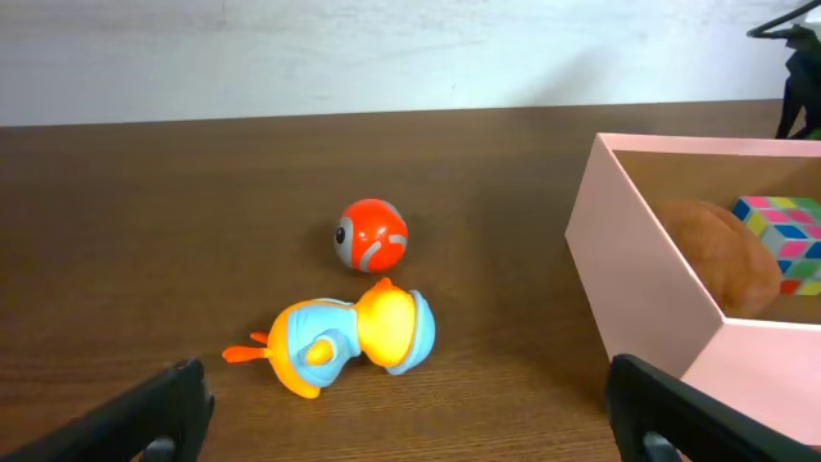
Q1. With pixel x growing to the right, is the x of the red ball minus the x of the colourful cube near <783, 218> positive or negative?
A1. Negative.

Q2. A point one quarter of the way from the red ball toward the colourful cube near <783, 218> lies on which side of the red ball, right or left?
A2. Right.

